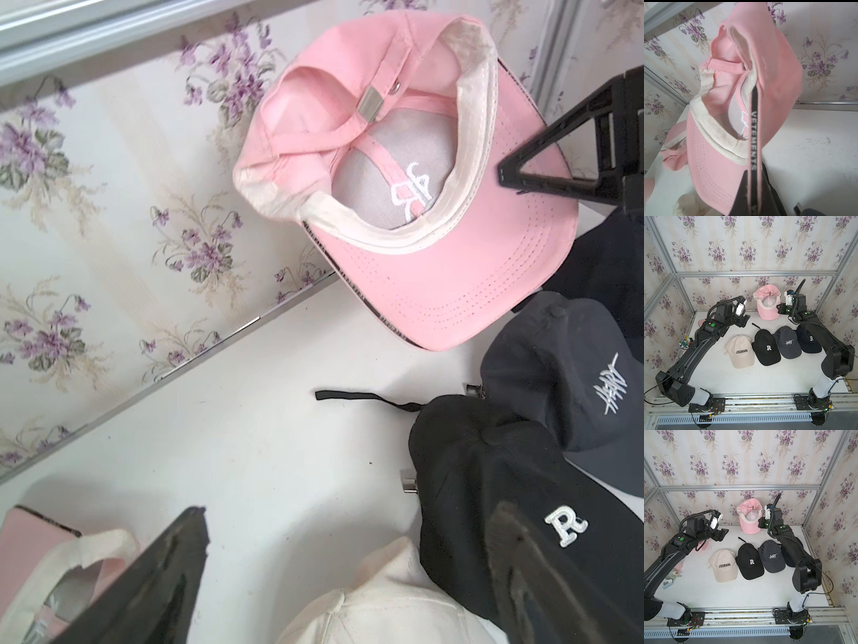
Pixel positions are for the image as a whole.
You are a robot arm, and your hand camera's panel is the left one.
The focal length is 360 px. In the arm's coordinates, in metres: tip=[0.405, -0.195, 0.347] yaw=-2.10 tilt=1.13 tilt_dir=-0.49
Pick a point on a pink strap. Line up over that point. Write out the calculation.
Pink strap: pixel (327, 137)
Where the gripper would land: (377, 585)
Gap right in the picture ~ -0.024 m
Gap up in the picture ~ 0.270 m
Picture right, in the arm's axes = (cos(yaw), sin(yaw)) = (cos(-2.10), sin(-2.10)) = (-0.505, -0.863)
Picture up, in the arm's axes = (-sin(yaw), cos(yaw)) = (0.863, -0.505)
Move = gap right * picture right + gap up * picture up = -0.024 * (-0.505, -0.863) + 0.270 * (0.863, -0.505) = (0.245, -0.116) m
New position = tip + move = (0.405, -0.195) + (0.245, -0.116) = (0.650, -0.311) m
Distance to move = sqrt(0.245**2 + (-0.116)**2) = 0.271 m
Lined up already (within 0.02 m)? 0.271 >= 0.02, so no
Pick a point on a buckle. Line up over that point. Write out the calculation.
Buckle: pixel (369, 106)
Where the gripper would land: (377, 585)
Gap right in the picture ~ 0.011 m, ignoring height (the point only appears left of the landing spot because of the viewpoint)
Gap up in the picture ~ 0.296 m
Picture right, in the arm's axes = (cos(yaw), sin(yaw)) = (cos(-2.10), sin(-2.10)) = (-0.505, -0.863)
Picture up, in the arm's axes = (-sin(yaw), cos(yaw)) = (0.863, -0.505)
Move = gap right * picture right + gap up * picture up = 0.011 * (-0.505, -0.863) + 0.296 * (0.863, -0.505) = (0.250, -0.159) m
New position = tip + move = (0.405, -0.195) + (0.250, -0.159) = (0.655, -0.354) m
Distance to move = sqrt(0.250**2 + (-0.159)**2) = 0.296 m
Lined up already (within 0.02 m)? 0.296 >= 0.02, so no
